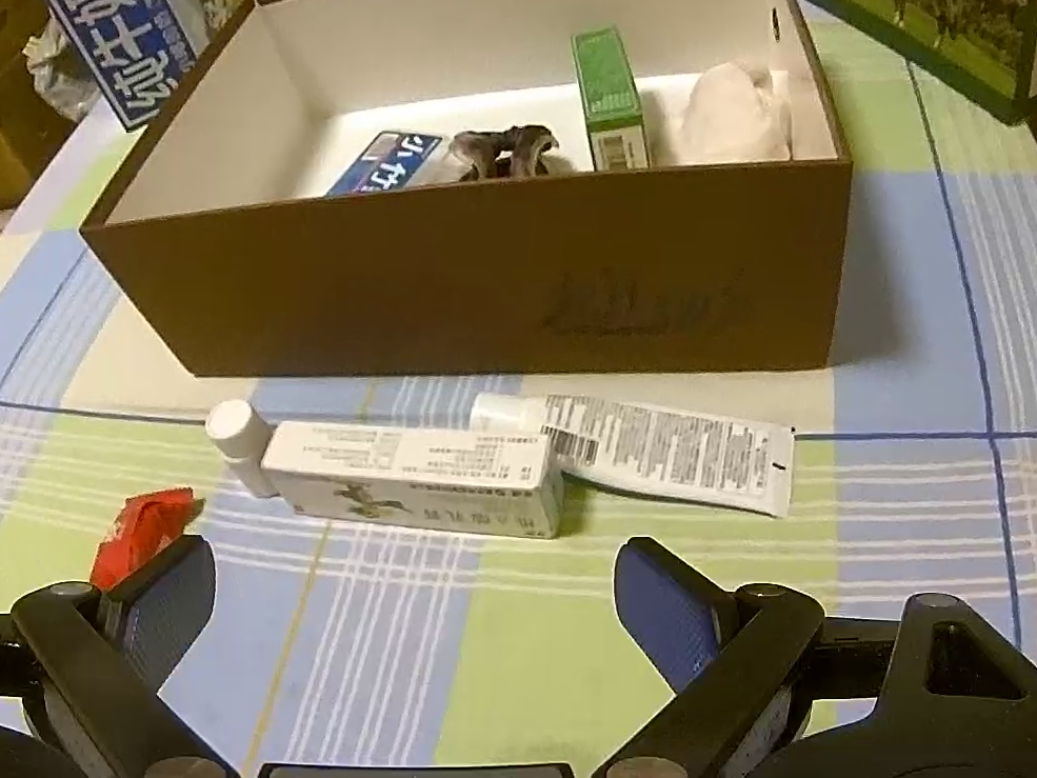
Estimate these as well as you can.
Q1. How big is the white carton @ <417, 480> along its longest side in inches? Roughly is fine. Return JSON.
A1. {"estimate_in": 5}

